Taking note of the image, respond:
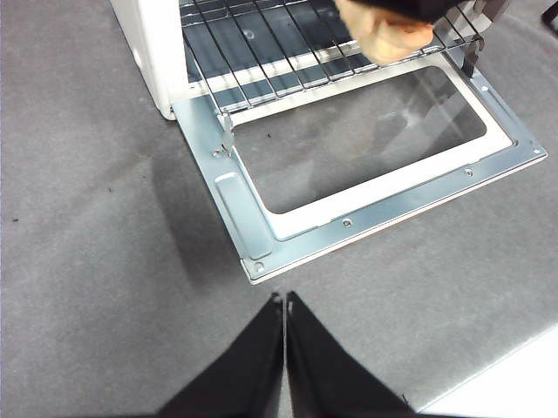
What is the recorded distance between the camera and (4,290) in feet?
0.937

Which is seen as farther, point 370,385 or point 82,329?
point 82,329

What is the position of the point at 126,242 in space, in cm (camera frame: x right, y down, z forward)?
(-12.5, 2.6, 31.2)

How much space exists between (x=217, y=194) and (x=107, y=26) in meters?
0.242

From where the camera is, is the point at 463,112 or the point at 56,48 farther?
the point at 463,112

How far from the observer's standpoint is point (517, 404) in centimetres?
30.1

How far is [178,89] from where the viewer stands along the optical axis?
312 mm

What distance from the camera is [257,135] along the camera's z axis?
0.373 metres

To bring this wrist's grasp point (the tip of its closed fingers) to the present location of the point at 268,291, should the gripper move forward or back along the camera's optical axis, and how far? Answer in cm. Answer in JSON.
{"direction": "forward", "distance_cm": 18.9}

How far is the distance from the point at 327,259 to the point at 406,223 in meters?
0.083

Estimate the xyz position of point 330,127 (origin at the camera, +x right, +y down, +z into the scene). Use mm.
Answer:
(44, -80, 388)

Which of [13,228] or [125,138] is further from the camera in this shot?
[125,138]

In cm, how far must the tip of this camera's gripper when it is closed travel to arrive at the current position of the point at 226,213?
17.5

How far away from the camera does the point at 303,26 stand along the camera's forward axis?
40.2 cm

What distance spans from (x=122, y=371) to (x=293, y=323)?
22.7cm

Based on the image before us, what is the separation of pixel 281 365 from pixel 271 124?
1.001ft

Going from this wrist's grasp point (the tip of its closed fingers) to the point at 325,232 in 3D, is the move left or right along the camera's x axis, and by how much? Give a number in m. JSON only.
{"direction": "right", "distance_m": 0.029}

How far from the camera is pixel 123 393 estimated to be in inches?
10.59

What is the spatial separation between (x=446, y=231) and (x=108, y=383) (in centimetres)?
29.6

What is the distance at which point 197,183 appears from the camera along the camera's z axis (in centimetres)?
34.3

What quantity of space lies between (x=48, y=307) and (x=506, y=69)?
0.514m

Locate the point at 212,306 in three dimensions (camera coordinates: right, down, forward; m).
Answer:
(-0.056, 0.074, 0.301)

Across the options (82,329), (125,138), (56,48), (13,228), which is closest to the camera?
(82,329)

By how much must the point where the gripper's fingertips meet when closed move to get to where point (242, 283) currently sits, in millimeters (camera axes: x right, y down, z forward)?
(-35, 29, 189)

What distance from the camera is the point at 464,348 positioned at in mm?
314

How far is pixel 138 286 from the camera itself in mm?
300

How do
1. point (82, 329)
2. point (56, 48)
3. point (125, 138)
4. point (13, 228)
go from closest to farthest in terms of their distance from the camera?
point (82, 329) < point (13, 228) < point (125, 138) < point (56, 48)
